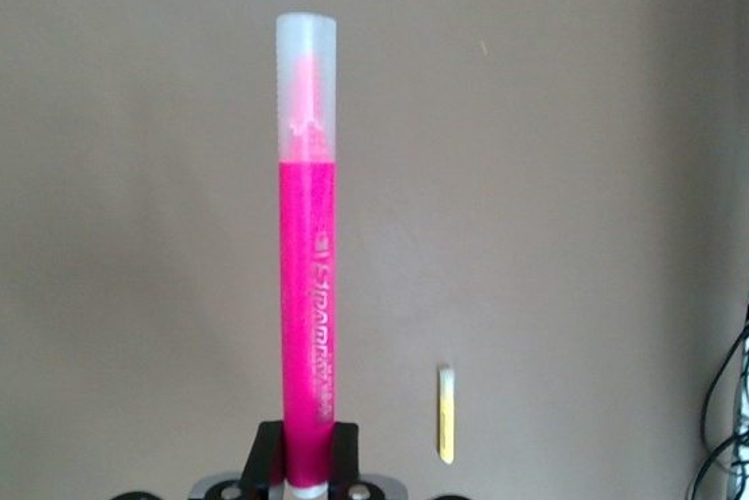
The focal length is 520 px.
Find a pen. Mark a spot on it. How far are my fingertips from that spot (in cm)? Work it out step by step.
Where the fingertips would meet: at (311, 456), depth ≈ 16.4 cm
Pen: at (311, 250), depth ≈ 13.0 cm
Forward = object depth - fingertip depth = 13.0 - 16.4 = -3.4 cm
Right of the fingertips ≈ 0.2 cm
Down from the fingertips ≈ -6.3 cm
Total distance = √(forward² + right² + down²) = √((-3.4)² + 0.2² + (-6.3)²) = 7.2 cm
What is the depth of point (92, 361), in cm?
44.1
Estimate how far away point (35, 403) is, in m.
0.442
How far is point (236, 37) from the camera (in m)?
0.367
